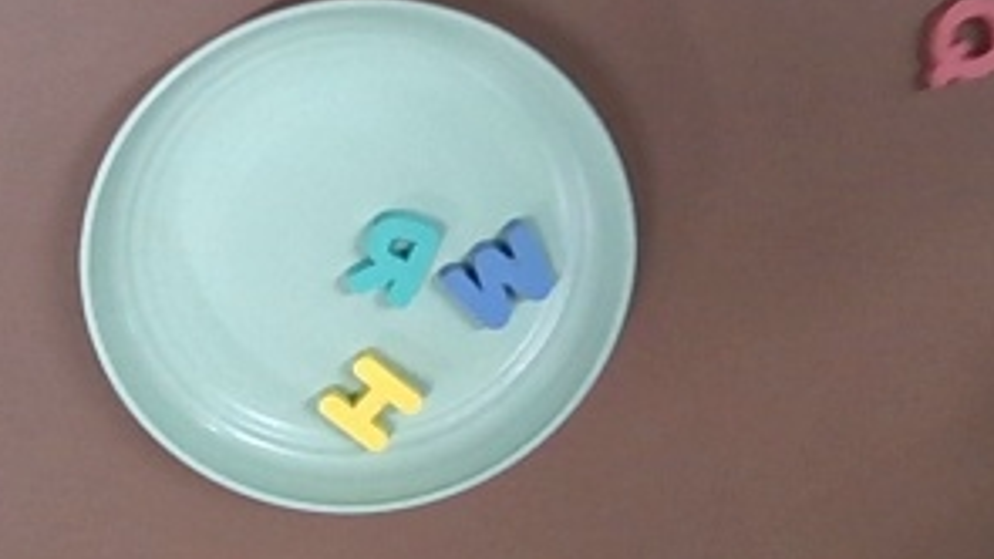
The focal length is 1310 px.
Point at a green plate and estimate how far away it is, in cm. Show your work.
Position in the image: (328, 112)
Edges: (82, 254), (635, 254)
Apparent size = 635 - 82 = 553 px
Actual size: about 19.9 cm
Depth = focal length * actual size / apparent size = 1310 * 19.9 / 553 = 47.1 cm
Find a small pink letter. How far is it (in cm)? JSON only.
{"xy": [972, 28], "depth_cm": 50.0}
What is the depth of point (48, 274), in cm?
48.1
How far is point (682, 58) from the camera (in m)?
0.49
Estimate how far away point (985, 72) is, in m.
0.50
